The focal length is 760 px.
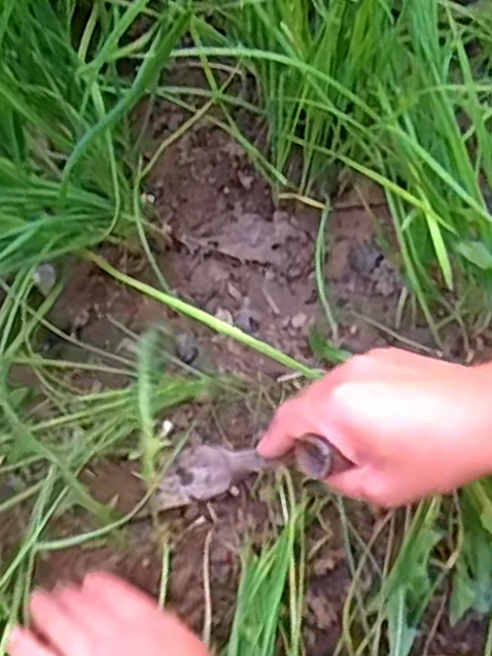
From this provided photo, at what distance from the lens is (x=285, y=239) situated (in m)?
0.596

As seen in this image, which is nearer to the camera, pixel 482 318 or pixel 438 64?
pixel 438 64

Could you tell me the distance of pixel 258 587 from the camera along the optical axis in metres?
0.475

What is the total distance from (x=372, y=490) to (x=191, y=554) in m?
0.201

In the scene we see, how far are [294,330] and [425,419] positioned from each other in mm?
232

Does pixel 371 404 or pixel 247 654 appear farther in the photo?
pixel 247 654

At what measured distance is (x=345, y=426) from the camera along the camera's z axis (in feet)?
1.206

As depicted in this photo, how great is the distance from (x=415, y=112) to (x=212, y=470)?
259mm

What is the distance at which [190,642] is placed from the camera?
424 mm

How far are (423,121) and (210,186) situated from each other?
186 mm

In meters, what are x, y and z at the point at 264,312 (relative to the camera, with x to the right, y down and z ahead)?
(0.014, -0.012, 0.589)

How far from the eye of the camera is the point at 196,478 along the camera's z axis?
1.612 feet

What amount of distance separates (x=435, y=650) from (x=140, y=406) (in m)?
0.263

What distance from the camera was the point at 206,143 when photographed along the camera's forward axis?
0.615m

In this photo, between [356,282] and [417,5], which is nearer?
[417,5]

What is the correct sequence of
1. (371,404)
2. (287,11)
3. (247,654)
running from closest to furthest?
(371,404), (247,654), (287,11)

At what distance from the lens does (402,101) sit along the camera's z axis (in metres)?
0.473

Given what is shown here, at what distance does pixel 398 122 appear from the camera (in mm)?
483

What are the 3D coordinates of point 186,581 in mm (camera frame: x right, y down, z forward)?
(-41, 177, 538)

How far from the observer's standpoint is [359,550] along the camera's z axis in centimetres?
52.6

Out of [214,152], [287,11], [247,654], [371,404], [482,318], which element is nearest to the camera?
[371,404]

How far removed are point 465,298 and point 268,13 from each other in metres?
0.246

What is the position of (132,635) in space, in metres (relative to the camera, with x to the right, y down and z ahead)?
(-0.064, 0.174, 0.436)
